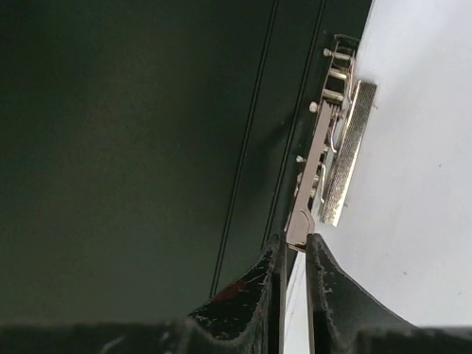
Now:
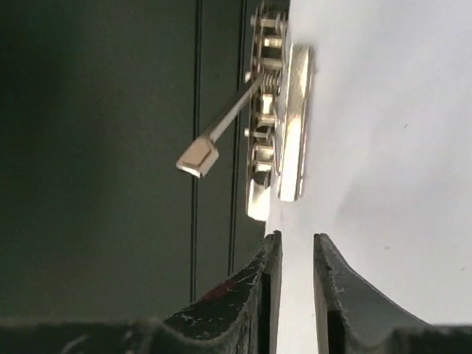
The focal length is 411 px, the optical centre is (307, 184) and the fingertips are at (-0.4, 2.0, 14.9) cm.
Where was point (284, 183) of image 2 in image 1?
[326, 208]
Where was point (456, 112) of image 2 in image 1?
out of view
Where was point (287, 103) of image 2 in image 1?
[343, 134]
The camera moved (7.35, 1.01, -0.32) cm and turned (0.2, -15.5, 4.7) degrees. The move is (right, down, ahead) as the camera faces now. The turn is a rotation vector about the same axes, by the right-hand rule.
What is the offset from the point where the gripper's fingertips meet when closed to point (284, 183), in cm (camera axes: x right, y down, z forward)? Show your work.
In image 1: (326, 208)
Lens distortion: small
Corrected for the turn = (326, 208) rotated by (-0.2, 15.5, -4.7) degrees = (444, 204)
Parallax in x = 444 - 284 = 160 px
Pixels from centre = 444 - 307 = 137 px
Depth = (focal length * move right - pixels from centre * move ahead) / parallax = (411 * 7.35 - 137 * (-0.32)) / 160 = (3020.85 - (-43.84)) / 160 = 3064.69 / 160 = 19.2 cm
Right of the camera = (x - centre x) * depth / focal length = (284 - 307) * 19.2 / 411 = -1.1 cm
Down from the camera = (y - centre y) * depth / focal length = (183 - 184) * 19.2 / 411 = 0.0 cm
From the fingertips = (right, down, depth) - fingertips = (-1.1, 0.0, 19.2) - (-0.4, 2.0, 14.9) = (-0.7, -2.0, 4.3) cm
Would closing now pinch that exact spot? no
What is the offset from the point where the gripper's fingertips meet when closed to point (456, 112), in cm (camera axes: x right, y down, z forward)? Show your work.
In image 1: out of view, so can't triangulate
Depth by eye ≈ 18.2 cm
Right of the camera = (x - centre x) * depth / focal length = (456 - 307) * 18.2 / 411 = 6.6 cm
Down from the camera = (y - centre y) * depth / focal length = (112 - 184) * 18.2 / 411 = -3.2 cm
From the fingertips = (right, down, depth) - fingertips = (6.6, -3.2, 18.2) - (-0.4, 2.0, 14.9) = (7.0, -5.2, 3.3) cm
Would closing now pinch that exact spot? no
